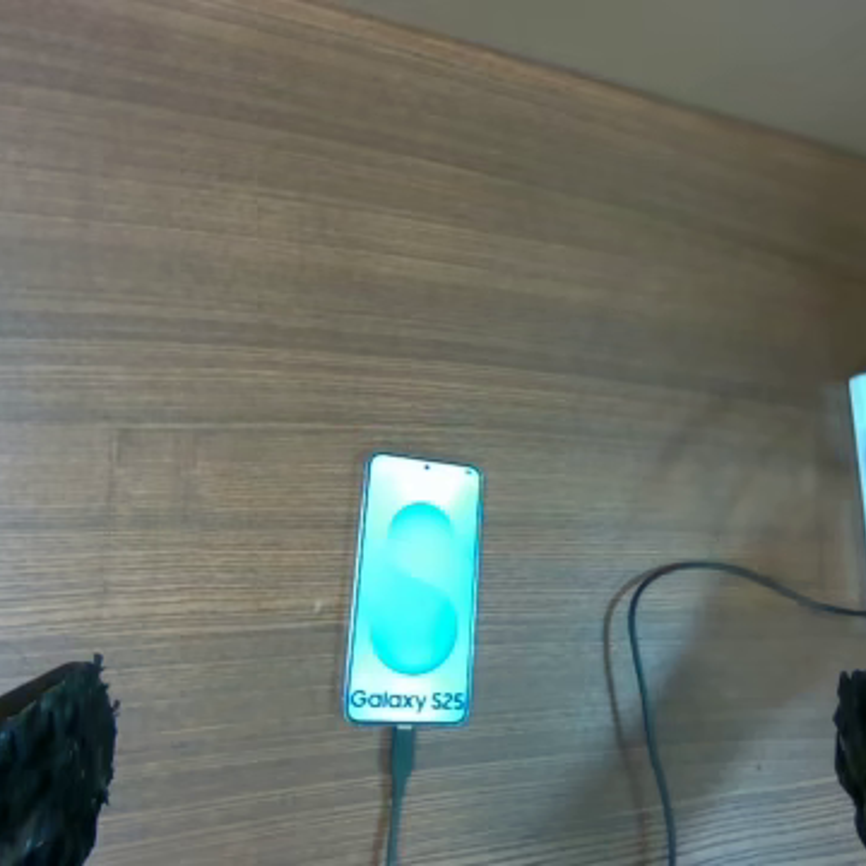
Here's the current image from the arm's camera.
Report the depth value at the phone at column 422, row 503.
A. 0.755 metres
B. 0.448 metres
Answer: B
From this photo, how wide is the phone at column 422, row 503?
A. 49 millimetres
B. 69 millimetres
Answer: B
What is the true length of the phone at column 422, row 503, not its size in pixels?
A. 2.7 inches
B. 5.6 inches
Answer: B
